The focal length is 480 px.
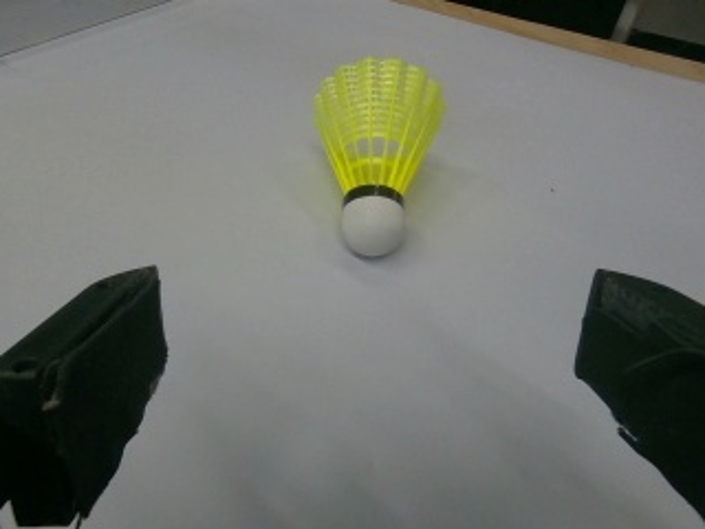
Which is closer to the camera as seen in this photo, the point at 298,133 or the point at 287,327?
the point at 287,327

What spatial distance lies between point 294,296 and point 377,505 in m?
0.084

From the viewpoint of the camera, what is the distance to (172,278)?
19.8 centimetres

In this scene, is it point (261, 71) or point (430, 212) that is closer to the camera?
point (430, 212)

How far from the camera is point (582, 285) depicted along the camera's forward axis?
20.6 cm

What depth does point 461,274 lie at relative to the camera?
207mm

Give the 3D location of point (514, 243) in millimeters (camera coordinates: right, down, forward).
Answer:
(73, -9, 222)

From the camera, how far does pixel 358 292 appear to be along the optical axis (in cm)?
19.7

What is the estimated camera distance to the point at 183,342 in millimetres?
176

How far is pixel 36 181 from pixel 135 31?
7.86 inches

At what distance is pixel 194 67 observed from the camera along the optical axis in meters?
0.333

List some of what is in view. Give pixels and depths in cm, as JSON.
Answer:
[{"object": "shuttlecock", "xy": [377, 150], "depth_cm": 21.1}]

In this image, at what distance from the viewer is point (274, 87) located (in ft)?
1.038

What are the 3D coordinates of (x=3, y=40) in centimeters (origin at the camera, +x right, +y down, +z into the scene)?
(-27.4, -17.6, 35.6)

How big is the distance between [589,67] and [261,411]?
13.45 inches

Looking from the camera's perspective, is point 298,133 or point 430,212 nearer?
point 430,212

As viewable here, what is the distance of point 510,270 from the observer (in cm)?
21.0

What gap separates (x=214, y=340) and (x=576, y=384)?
0.131 m
